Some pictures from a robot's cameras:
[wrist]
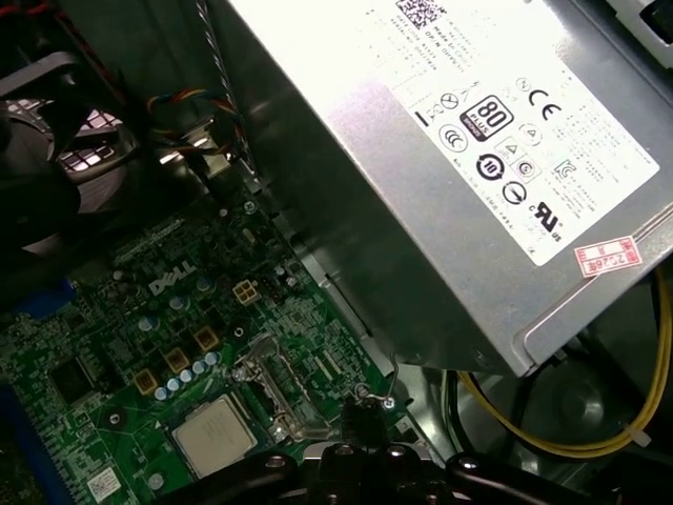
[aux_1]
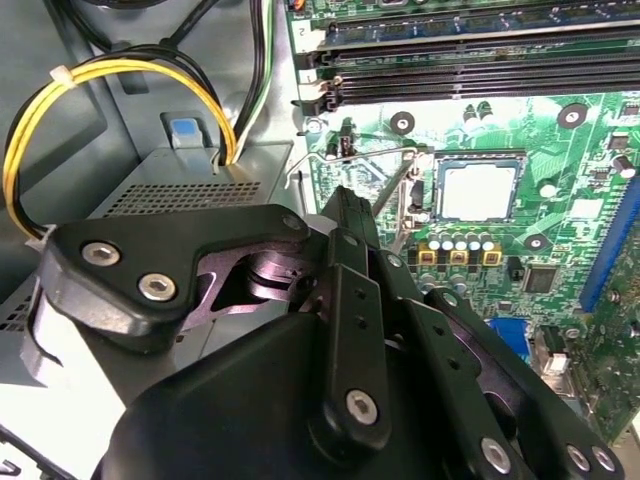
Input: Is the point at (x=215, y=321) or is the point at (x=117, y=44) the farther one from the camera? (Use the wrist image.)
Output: point at (x=215, y=321)
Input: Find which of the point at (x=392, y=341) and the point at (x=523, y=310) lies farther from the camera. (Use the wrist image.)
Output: point at (x=392, y=341)
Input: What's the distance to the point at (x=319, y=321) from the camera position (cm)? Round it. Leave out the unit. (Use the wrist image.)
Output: 23
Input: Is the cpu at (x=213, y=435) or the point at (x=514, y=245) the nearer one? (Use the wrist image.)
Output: point at (x=514, y=245)
